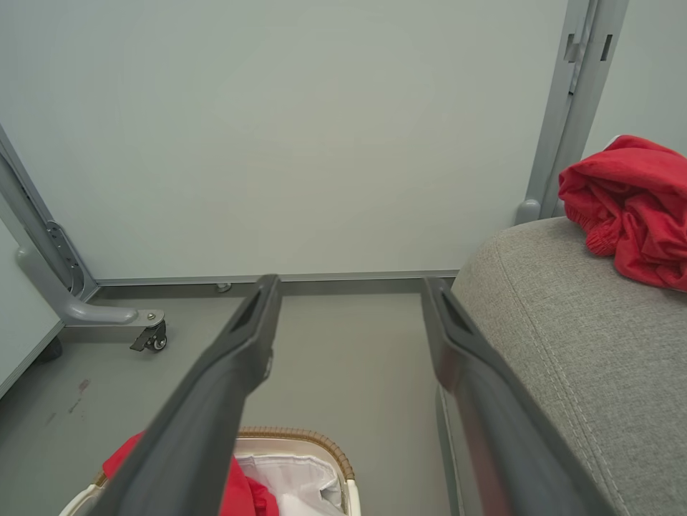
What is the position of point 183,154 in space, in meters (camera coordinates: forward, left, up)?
(0.628, 0.290, 0.188)

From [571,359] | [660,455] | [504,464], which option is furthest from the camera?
[571,359]

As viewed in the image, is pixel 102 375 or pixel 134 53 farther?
pixel 102 375

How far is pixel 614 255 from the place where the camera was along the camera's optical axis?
0.306 meters

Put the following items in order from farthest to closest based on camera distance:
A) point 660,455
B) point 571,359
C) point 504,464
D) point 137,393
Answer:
point 137,393 → point 571,359 → point 660,455 → point 504,464

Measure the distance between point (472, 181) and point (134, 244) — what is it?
70.2 cm

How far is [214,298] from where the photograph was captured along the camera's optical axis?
849mm

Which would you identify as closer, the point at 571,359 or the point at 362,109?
the point at 571,359

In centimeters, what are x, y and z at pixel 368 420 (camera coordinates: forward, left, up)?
(56.8, -4.1, -26.3)

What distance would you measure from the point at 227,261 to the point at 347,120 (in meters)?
0.396

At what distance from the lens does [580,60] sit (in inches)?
20.55

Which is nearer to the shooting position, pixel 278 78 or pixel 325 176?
pixel 278 78

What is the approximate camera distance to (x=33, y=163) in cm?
64.6

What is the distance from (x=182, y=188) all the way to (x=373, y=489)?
0.602 metres

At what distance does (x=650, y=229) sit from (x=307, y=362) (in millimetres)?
558

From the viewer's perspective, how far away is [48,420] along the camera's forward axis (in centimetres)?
61.0

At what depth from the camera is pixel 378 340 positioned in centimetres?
70.4

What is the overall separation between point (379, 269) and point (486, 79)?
0.398m

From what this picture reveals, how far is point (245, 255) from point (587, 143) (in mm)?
670

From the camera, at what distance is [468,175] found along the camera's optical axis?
62.8 cm

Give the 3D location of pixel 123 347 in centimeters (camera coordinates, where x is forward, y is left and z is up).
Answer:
(74.2, 47.5, -19.3)

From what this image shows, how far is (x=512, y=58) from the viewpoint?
52.2cm

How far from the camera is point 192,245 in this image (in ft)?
2.438
